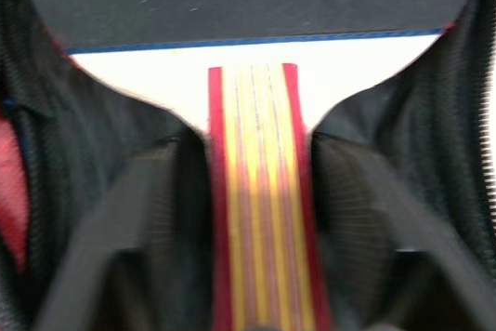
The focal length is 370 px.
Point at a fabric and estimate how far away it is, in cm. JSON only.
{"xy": [269, 283], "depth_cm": 7.4}
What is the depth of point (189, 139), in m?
0.089
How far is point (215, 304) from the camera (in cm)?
7.6
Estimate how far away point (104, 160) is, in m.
0.097
